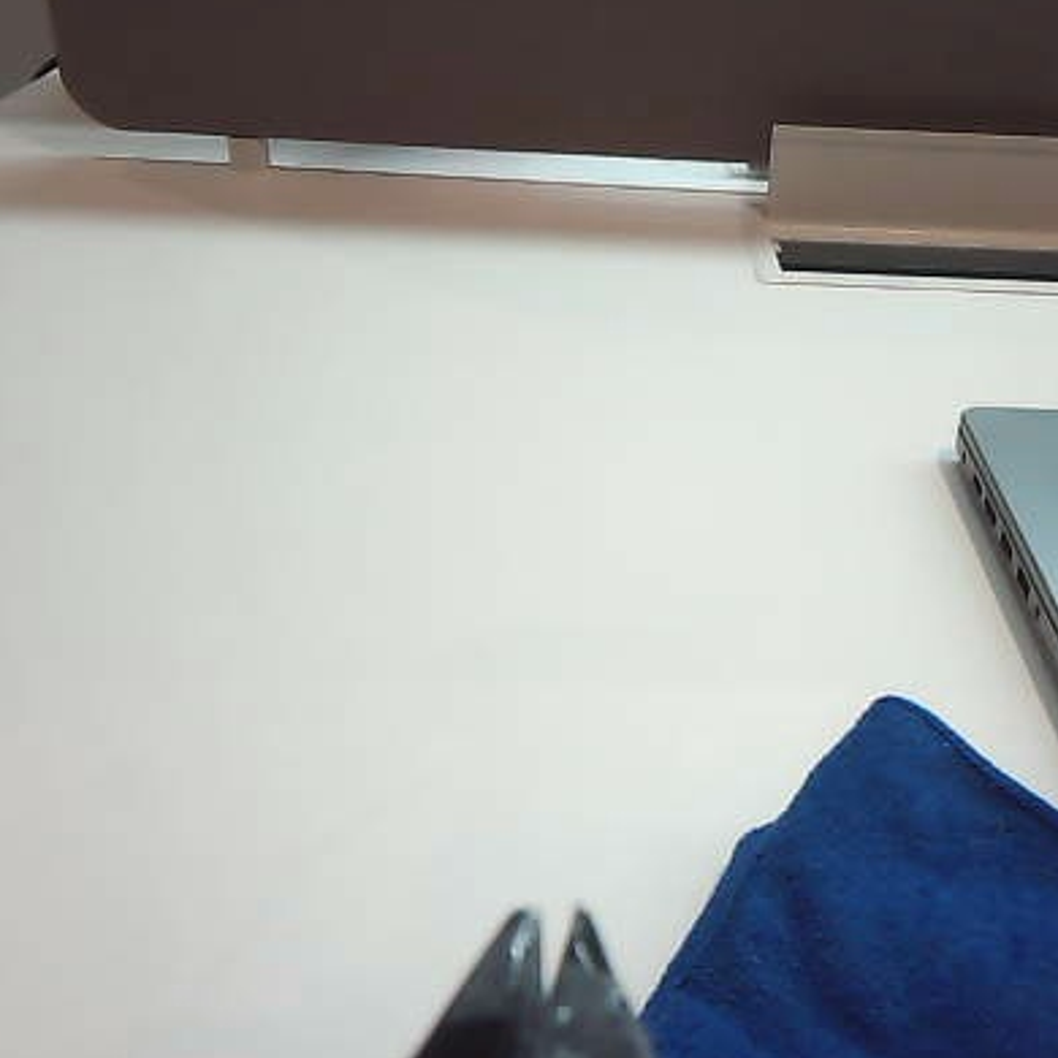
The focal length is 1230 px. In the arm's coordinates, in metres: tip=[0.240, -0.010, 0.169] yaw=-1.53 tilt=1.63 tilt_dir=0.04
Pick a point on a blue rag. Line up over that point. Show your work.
Blue rag: at (915, 945)
Where the gripper would land: below the image
Gap right in the image ≈ 0.064 m
Gap up in the image ≈ 0.123 m
Image right, in the arm's axes = (cos(yaw), sin(yaw)) = (cos(-1.53), sin(-1.53)) = (0.041, -0.999)
Image up, in the arm's axes = (-sin(yaw), cos(yaw)) = (0.999, 0.041)
Move = gap right × image right + gap up × image up = 0.064 × (0.041, -0.999) + 0.123 × (0.999, 0.041) = (0.126, -0.059) m
Target = tip + move = (0.240, -0.010) + (0.126, -0.059) = (0.366, -0.069) m
Distance to move = √(0.126² + (-0.059)²) = 0.139 m
Lined up before moving (within 0.02 m)? 0.139 ≥ 0.02, so no
